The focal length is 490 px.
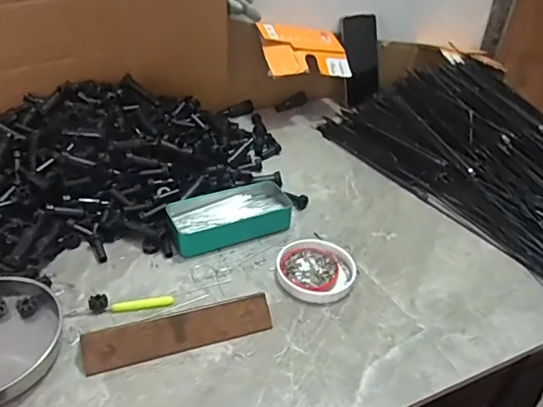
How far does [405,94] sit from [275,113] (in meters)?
0.242

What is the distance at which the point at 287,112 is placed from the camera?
959mm

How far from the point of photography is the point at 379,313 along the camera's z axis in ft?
1.764

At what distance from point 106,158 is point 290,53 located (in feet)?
1.213

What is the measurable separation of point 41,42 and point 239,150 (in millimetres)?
336

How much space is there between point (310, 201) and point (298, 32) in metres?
0.371

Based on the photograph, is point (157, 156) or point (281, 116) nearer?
point (157, 156)

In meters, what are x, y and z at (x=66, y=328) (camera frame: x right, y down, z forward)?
(-0.207, 0.126, 0.490)

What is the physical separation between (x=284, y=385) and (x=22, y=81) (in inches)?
23.88

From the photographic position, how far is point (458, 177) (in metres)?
0.724

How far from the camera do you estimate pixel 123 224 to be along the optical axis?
0.605 meters

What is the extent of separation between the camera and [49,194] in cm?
61.0

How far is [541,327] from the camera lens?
21.36 inches

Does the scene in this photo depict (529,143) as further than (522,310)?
Yes

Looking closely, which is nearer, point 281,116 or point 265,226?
point 265,226

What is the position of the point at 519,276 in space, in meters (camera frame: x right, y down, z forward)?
(0.301, 0.089, 0.605)

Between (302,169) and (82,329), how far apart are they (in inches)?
16.02

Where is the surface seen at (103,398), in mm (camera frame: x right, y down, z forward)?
(-148, 173, 432)

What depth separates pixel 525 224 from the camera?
65.3cm

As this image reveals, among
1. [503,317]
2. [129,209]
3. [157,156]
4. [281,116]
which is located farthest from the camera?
[281,116]

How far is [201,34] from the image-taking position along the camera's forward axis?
0.808 m

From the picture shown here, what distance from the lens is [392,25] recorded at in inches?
41.39

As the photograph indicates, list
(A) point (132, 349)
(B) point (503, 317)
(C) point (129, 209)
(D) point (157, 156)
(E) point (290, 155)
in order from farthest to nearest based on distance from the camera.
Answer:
1. (E) point (290, 155)
2. (D) point (157, 156)
3. (C) point (129, 209)
4. (B) point (503, 317)
5. (A) point (132, 349)
